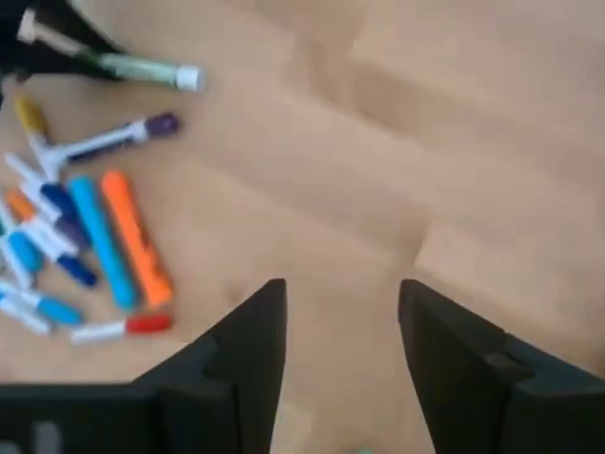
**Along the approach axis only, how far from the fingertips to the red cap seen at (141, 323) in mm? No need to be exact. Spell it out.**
one hundred eighty-eight millimetres

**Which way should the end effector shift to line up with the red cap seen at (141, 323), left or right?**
left

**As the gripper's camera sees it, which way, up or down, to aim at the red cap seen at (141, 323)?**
down

